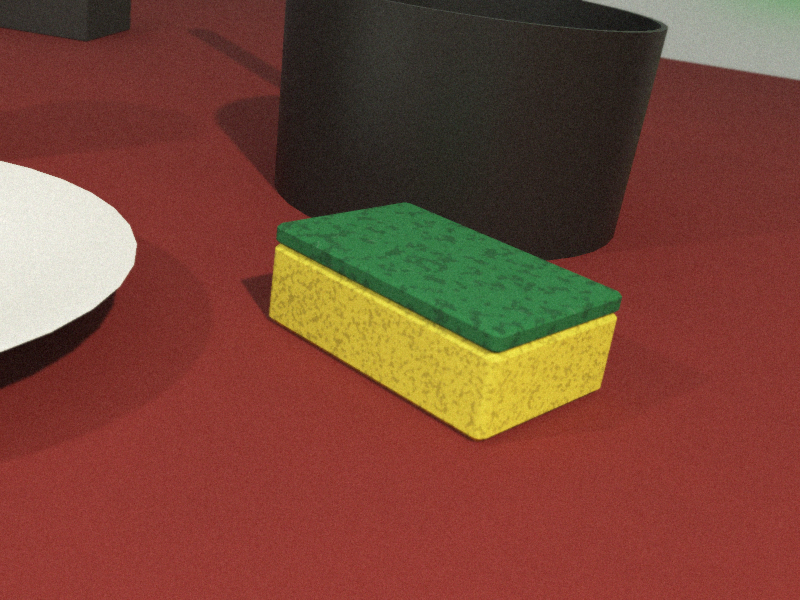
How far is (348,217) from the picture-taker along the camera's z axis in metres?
0.324

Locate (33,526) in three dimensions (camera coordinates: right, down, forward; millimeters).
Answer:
(-78, 48, 210)

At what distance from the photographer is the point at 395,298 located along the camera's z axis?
0.909 feet

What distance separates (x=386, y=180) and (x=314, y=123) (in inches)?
1.64

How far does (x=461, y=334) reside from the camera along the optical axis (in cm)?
26.2

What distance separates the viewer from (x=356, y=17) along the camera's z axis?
381 mm

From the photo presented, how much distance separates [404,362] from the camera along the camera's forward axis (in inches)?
10.99

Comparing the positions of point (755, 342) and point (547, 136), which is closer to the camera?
point (755, 342)

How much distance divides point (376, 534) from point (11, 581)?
0.252ft

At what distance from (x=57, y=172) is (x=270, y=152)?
0.117 metres

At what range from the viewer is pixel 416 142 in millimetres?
387

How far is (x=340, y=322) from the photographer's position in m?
0.296

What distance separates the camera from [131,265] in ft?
0.942

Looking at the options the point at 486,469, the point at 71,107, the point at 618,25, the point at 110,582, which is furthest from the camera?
the point at 71,107

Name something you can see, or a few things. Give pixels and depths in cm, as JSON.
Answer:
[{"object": "sponge", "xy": [443, 314], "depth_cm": 26.5}]

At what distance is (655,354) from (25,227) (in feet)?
0.715

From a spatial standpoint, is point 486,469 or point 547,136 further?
point 547,136

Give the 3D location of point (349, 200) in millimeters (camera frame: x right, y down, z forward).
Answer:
(-21, -41, 407)
